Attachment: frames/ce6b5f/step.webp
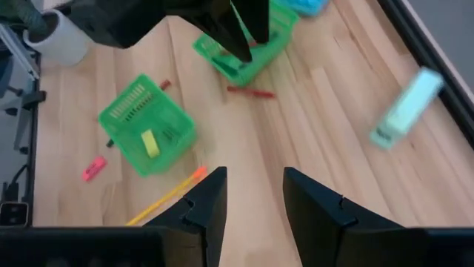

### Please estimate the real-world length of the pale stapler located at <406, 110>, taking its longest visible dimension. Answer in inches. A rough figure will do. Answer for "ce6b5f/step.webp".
5

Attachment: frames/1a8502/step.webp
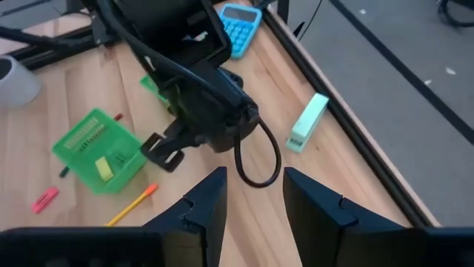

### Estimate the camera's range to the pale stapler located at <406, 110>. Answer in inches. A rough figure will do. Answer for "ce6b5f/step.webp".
12

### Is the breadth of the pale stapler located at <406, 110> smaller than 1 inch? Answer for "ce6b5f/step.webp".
no

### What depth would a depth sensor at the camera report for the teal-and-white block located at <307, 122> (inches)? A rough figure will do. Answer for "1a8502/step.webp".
17

